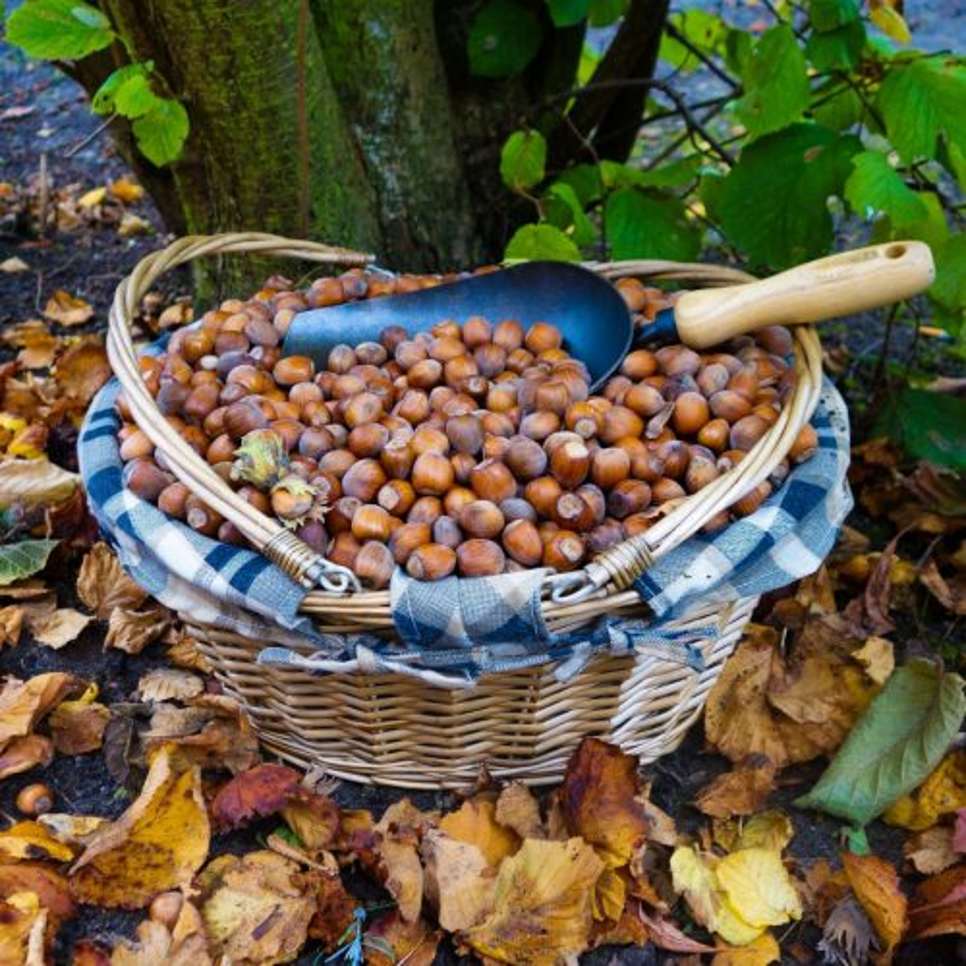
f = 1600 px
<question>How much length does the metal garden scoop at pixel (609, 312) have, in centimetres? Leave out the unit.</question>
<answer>34.7</answer>
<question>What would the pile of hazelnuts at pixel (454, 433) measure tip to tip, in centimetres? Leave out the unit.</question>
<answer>34.0</answer>
